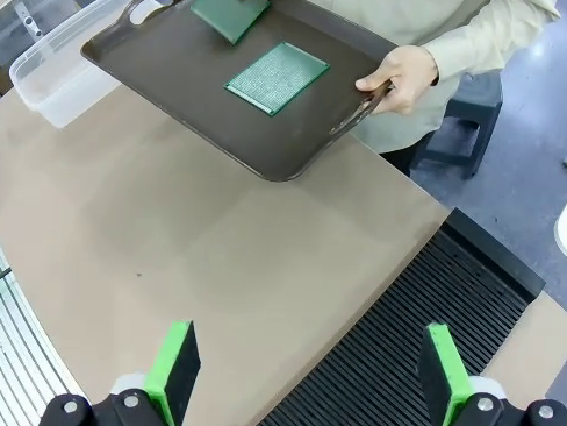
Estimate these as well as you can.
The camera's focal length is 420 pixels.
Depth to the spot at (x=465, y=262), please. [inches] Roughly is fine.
It's about 22 in away.

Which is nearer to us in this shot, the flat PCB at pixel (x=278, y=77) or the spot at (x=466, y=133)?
The flat PCB at pixel (x=278, y=77).

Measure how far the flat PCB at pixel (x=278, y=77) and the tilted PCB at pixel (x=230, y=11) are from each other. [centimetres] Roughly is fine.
Approximately 15 cm.

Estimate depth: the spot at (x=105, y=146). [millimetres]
About 724 mm.

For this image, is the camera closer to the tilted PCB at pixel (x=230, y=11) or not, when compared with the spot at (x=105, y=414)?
No

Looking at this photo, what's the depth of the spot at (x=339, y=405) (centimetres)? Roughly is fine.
Roughly 50 cm from the viewpoint.

